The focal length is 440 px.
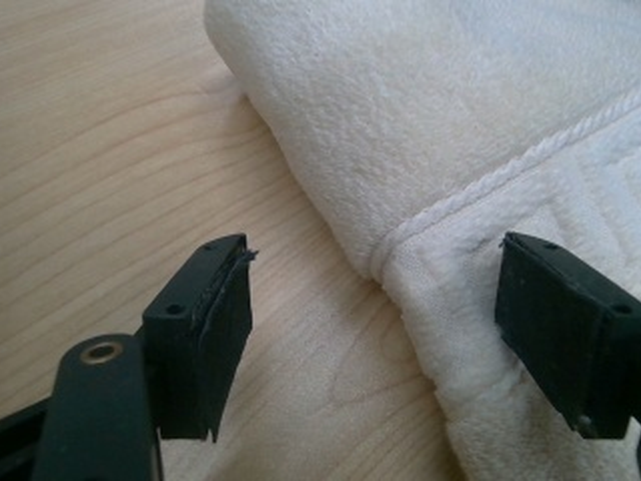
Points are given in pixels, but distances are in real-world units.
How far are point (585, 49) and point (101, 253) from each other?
177mm

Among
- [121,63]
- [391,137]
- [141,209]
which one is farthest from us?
[121,63]

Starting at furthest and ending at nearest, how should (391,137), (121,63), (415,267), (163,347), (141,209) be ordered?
(121,63) → (141,209) → (391,137) → (415,267) → (163,347)

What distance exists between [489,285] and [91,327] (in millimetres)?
111

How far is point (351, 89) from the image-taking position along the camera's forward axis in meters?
0.128

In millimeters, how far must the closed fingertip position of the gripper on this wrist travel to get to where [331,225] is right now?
25

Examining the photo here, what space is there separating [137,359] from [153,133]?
0.397 ft

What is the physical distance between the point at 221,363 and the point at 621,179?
13.8cm

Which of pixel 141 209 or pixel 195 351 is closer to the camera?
pixel 195 351

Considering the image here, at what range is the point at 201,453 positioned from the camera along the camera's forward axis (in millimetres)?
113

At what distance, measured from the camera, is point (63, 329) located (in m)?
0.127

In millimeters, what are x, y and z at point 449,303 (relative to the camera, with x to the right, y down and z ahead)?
(29, 14, 97)

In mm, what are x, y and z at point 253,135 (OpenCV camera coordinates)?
(-25, -40, 166)

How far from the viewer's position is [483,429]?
0.298ft

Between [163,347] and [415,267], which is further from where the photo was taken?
[415,267]

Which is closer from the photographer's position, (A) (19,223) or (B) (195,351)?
(B) (195,351)

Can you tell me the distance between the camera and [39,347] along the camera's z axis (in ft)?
0.407

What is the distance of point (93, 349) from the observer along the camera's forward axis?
6.6cm

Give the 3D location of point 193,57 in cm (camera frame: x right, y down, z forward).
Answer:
(-5.4, -7.8, 18.6)

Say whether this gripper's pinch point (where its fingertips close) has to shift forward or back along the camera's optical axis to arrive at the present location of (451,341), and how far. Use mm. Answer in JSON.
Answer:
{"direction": "back", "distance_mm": 18}

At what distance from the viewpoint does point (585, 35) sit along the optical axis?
15.2cm

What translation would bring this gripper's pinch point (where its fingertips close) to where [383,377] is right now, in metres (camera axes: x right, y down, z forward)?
(0.006, 0.032, 0.012)

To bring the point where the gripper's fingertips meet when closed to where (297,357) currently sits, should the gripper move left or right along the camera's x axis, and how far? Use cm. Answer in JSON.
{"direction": "left", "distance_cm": 1.8}

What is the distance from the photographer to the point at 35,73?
17.7 cm

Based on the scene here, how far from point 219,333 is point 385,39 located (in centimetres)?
10.2

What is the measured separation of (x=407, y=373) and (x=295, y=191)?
7.2 cm

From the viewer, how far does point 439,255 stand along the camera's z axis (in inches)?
3.87
